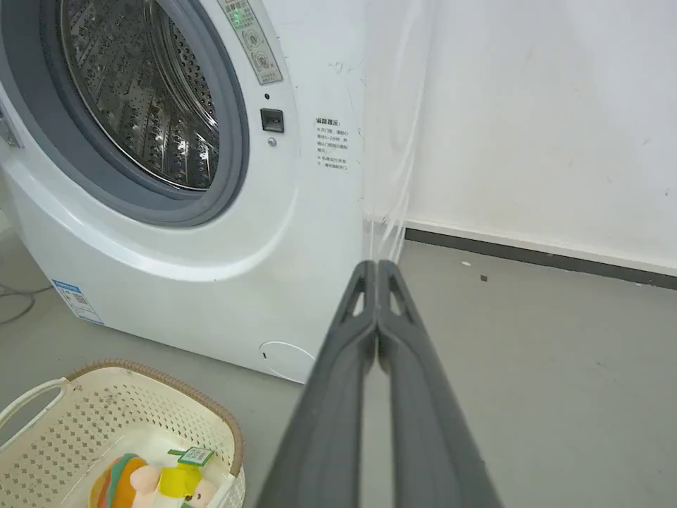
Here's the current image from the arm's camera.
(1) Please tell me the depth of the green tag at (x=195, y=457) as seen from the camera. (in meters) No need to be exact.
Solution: Its depth is about 0.50 m.
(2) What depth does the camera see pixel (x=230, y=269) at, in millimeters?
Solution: Estimated at 493 mm.
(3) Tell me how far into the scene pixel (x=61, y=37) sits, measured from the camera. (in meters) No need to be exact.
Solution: About 0.47 m from the camera.
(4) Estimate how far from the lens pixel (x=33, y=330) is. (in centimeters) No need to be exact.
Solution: 77 cm from the camera.
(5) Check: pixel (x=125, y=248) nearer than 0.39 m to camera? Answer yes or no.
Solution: No
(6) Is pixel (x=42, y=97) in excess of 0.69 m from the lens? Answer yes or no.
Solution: No
